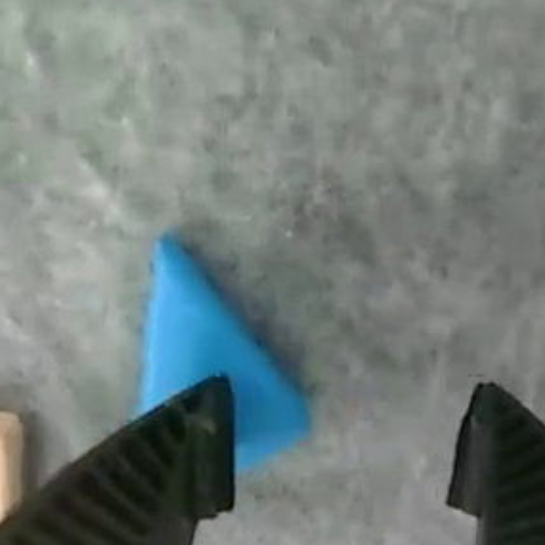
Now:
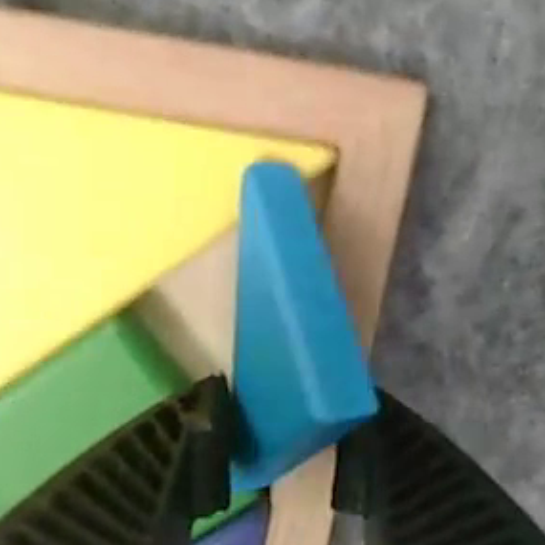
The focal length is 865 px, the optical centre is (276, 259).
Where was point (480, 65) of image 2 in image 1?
[11, 378]
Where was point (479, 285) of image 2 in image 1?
out of view
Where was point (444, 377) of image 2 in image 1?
out of view
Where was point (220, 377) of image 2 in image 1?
out of view
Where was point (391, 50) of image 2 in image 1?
out of view
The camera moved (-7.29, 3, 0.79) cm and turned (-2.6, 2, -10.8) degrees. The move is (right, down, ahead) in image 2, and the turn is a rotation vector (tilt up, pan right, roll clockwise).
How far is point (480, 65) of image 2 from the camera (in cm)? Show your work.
Match in image 1: (11, 378)
Lens distortion: small
With the camera's turn undone = (11, 378) rotated by (2.6, -2, 10.8) degrees = (-35, 285)
Parallax in x = -35 - 480 = -515 px
Pixels from centre = -35 - 276 = -311 px
Depth = (focal length · move right - pixels from centre · move ahead) / parallax = (865 · (-7.29) - (-311) · 0.79) / (-515) = (-6305.85 - (-245.69)) / (-515) = -6060.16 / (-515) = 11.8 cm
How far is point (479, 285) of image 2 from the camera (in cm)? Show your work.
Match in image 1: out of view, so can't triangulate
Depth ≈ 12.8 cm
